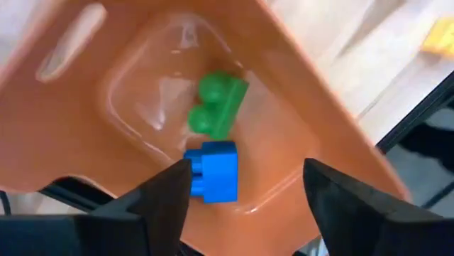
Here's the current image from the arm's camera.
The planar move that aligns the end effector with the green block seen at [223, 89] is 1.6 cm to the left and 1.6 cm up.
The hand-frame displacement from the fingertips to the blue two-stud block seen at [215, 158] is 2.4 cm to the left, 5.1 cm down and 11.2 cm forward.
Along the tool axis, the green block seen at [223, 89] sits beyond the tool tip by 12.5 cm.
